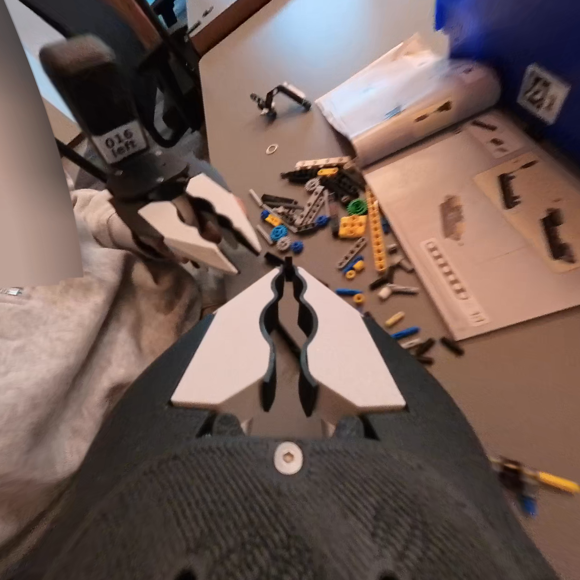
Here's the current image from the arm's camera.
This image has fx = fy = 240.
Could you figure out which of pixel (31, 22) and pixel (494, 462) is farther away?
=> pixel (31, 22)
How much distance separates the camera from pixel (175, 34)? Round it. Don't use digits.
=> seventy-two centimetres
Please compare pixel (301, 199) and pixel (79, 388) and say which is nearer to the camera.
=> pixel (79, 388)
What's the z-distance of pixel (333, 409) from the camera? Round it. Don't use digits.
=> seven centimetres
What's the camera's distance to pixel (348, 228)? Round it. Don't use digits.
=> twenty-four centimetres
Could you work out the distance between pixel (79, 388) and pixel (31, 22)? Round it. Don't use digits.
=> four hundred eighty-two centimetres
